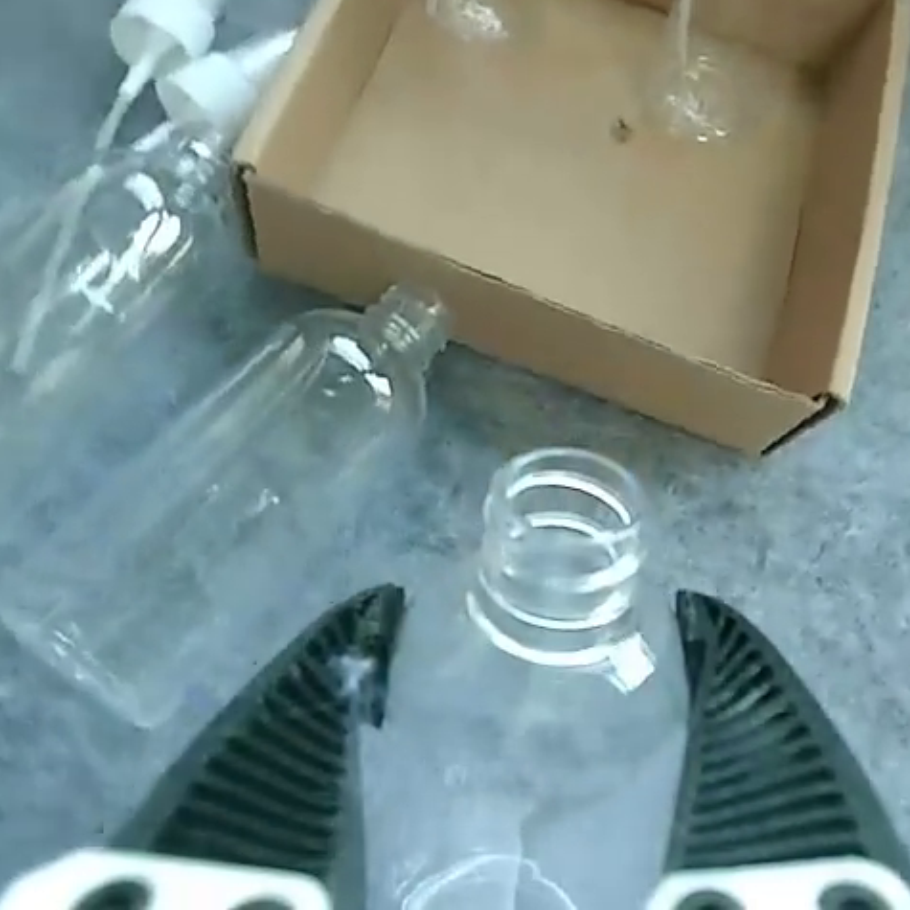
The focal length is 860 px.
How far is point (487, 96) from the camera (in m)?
0.27
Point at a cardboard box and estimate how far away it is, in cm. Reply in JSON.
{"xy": [679, 278], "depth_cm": 25.8}
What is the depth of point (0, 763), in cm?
17.9
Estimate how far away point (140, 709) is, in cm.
18.8
